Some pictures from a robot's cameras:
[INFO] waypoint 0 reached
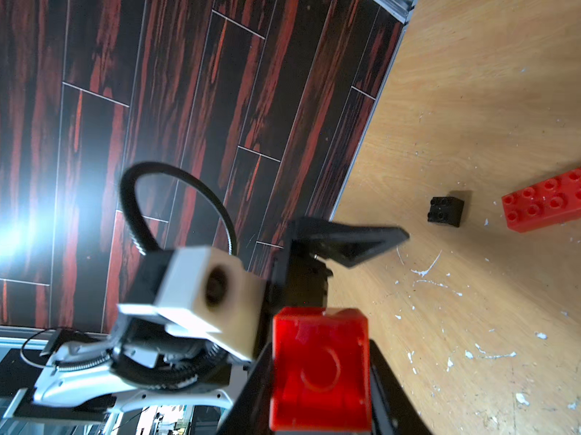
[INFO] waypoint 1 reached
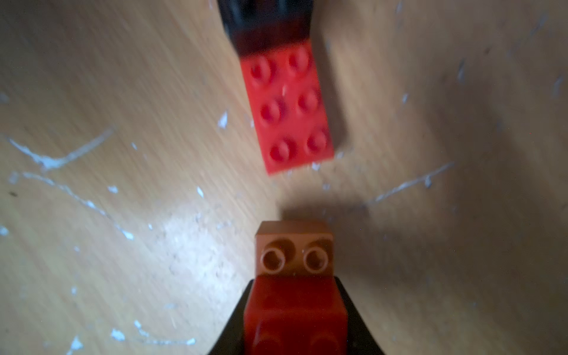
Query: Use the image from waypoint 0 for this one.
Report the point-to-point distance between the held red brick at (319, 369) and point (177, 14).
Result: Approximately 66 centimetres.
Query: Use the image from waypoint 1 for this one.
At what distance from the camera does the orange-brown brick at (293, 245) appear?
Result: Approximately 8 centimetres.
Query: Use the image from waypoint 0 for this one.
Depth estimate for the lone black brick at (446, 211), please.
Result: Approximately 28 centimetres.
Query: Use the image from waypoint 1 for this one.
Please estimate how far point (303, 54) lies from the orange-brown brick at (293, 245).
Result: Approximately 7 centimetres.
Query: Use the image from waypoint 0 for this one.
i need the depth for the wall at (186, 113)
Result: Approximately 58 centimetres.
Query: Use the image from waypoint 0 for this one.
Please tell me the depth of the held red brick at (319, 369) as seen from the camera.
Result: Approximately 8 centimetres.
